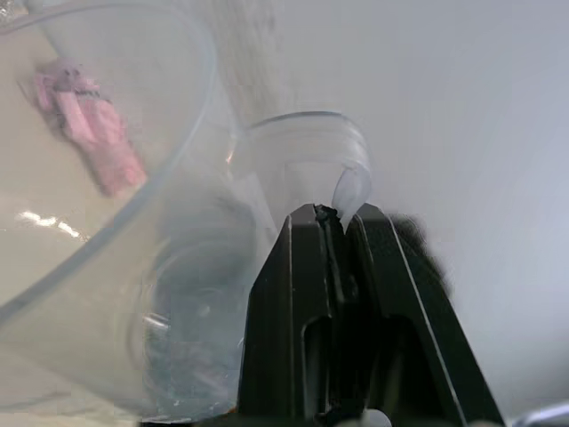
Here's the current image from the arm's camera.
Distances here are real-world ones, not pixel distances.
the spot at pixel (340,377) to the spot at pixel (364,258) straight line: 0.9in.
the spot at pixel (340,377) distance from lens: 2.4in.
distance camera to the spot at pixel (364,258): 2.4in.
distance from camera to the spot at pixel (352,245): 2.6in.
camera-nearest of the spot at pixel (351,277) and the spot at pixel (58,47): The spot at pixel (351,277).
